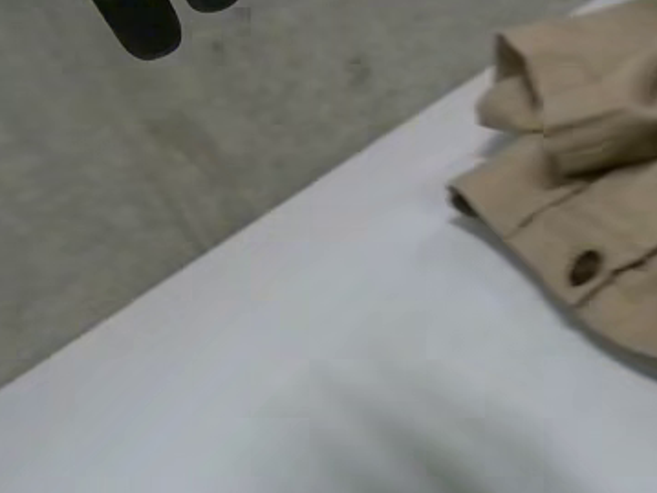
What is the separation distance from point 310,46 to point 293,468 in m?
0.45

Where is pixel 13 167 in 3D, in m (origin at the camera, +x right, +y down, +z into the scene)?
(-0.242, -0.062, 0.593)

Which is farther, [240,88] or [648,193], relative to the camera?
[240,88]

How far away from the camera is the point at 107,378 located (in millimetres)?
532

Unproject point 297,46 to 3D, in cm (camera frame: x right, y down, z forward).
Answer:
(-2.8, -18.6, 67.0)

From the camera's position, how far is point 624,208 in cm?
35.9

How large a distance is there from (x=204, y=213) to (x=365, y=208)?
16.6cm

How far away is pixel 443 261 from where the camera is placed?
42.5cm

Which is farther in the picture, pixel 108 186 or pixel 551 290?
pixel 108 186

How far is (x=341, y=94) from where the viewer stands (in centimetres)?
69.6

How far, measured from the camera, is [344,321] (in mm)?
425

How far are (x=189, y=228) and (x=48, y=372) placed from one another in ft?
0.53

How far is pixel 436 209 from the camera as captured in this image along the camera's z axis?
1.636 ft

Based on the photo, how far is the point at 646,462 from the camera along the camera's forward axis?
0.775 ft

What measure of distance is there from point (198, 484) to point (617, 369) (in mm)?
205

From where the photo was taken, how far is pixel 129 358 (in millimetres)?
541
